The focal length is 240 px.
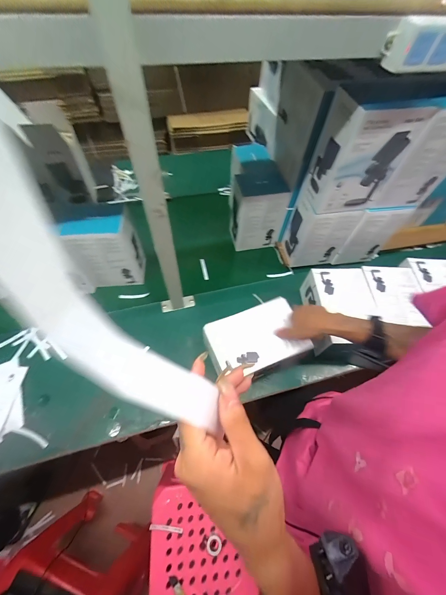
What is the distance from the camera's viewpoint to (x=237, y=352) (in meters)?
0.553

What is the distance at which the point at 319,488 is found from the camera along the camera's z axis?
0.331 m

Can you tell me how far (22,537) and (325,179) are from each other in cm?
165.0

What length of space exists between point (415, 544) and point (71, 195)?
3.721 feet

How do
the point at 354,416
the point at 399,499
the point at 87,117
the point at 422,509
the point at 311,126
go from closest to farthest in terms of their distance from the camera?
the point at 422,509, the point at 399,499, the point at 354,416, the point at 311,126, the point at 87,117

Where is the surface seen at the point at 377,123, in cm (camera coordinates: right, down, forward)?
(27.3, -30.7, 42.1)

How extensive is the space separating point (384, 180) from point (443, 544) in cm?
60.5

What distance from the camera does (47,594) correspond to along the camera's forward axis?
57.3 centimetres

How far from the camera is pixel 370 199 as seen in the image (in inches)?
22.87

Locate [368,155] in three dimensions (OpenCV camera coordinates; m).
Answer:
(0.289, -0.281, 0.472)

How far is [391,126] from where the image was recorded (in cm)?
42.7

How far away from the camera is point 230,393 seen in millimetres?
200

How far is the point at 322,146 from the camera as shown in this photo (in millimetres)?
533

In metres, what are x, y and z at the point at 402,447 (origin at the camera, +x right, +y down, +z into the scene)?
(0.177, 0.147, 0.234)

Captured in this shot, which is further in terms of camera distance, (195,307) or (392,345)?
(195,307)

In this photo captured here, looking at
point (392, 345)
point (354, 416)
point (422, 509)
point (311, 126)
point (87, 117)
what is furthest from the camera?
point (87, 117)

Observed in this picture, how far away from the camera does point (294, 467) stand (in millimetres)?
431

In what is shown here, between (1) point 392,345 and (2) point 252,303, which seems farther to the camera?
(2) point 252,303

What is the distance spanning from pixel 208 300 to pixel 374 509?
22.99 inches

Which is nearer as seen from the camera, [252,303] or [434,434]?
[434,434]

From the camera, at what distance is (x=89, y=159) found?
1195 mm

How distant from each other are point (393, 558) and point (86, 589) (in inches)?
33.37

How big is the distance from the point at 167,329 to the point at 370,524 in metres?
0.575
